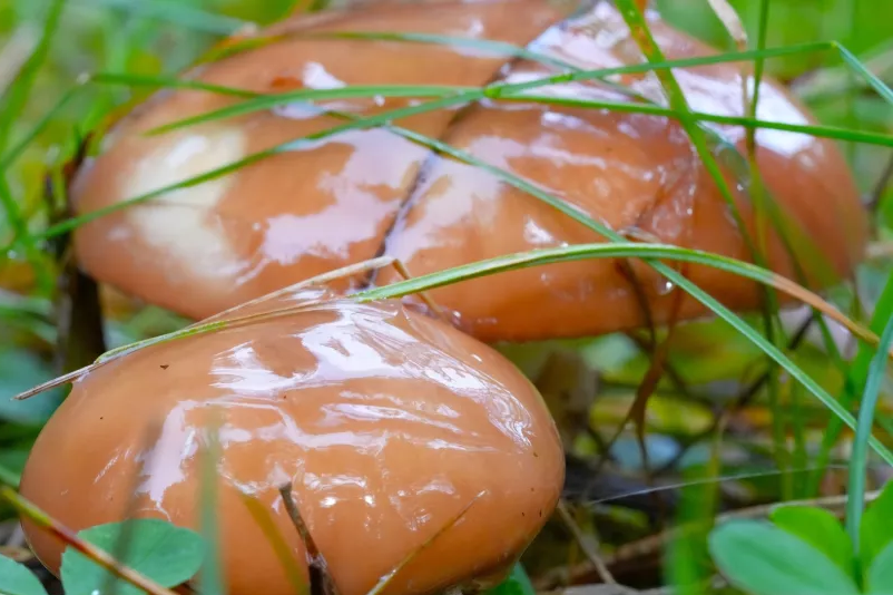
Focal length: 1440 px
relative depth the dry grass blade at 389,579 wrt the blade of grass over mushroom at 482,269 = -2 centimeters
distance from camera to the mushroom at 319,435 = 14 centimeters
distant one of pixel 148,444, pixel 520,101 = pixel 520,101
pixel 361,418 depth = 14 centimeters
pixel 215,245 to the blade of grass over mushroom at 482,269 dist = 4 centimeters
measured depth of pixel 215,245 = 17 centimeters
